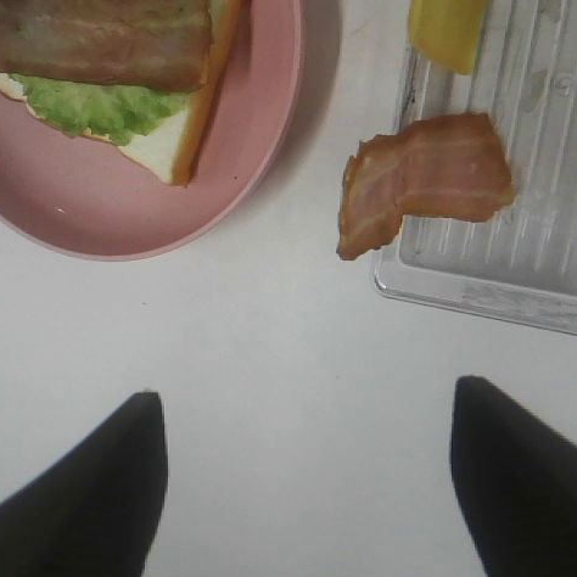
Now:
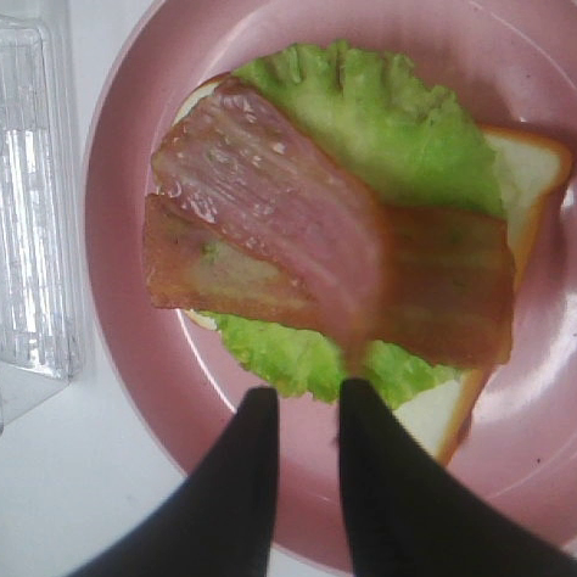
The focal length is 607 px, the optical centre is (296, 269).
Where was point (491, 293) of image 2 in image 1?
[198, 41]
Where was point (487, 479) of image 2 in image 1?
[205, 195]
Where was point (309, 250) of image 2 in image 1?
[93, 24]
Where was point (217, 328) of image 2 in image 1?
[23, 94]
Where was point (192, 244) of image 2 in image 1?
[9, 22]
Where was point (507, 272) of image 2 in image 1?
[207, 27]
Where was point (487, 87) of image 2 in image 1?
out of view
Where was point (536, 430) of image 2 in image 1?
[234, 158]
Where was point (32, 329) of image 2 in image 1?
out of view
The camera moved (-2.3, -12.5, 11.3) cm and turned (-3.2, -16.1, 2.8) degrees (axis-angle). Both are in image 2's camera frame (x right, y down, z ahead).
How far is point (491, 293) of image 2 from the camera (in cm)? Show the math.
Same point in image 1: (198, 41)
Lens distortion: small
With the camera's turn undone = (198, 41) rotated by (3.2, 16.1, -2.8) degrees = (357, 4)
Parallax in y = 4 − 293 = -289 px
Pixels from centre = 4 − 269 = -265 px
Depth = (focal length × move down − pixels from centre × move ahead) ÷ parallax = (607 × (-12.5) − (-265) × 11.3) ÷ (-289) = (-7587.5 − (-2994.5)) ÷ (-289) = -4593 ÷ (-289) = 15.9 cm
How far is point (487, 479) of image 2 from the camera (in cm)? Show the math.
Same point in image 1: (205, 195)
Lens distortion: small
With the camera's turn undone = (205, 195) rotated by (3.2, 16.1, -2.8) degrees = (372, 161)
Parallax in y = 161 − 479 = -318 px
Pixels from centre = 161 − 269 = -108 px
Depth = (focal length × move down − pixels from centre × move ahead) ÷ parallax = (607 × (-12.5) − (-108) × 11.3) ÷ (-318) = (-7587.5 − (-1220.4)) ÷ (-318) = -6367.1 ÷ (-318) = 20.0 cm
